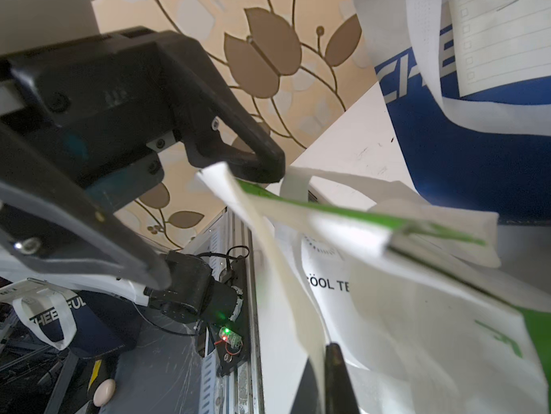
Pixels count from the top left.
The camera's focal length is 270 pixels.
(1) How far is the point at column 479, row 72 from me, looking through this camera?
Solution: Roughly 0.179 m.
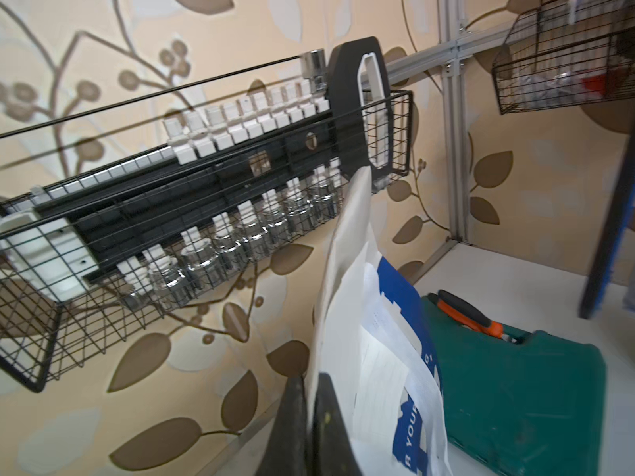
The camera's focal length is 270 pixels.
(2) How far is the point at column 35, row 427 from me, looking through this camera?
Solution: Roughly 0.287 m.
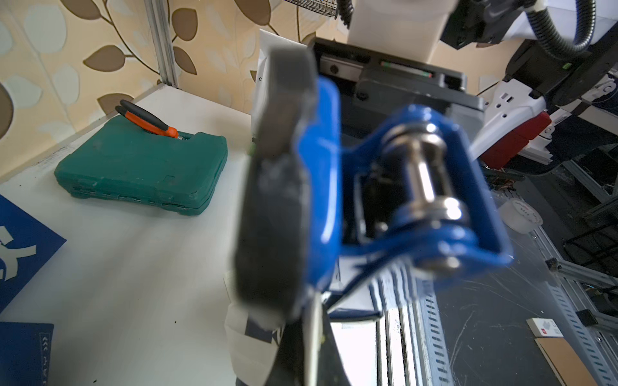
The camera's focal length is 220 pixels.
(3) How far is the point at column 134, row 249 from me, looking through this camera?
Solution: Roughly 0.362 m.
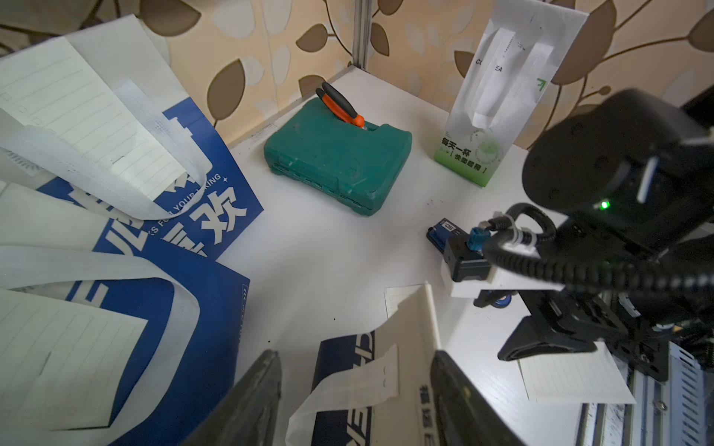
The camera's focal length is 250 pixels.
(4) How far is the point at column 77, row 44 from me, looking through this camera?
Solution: Roughly 0.218 m.
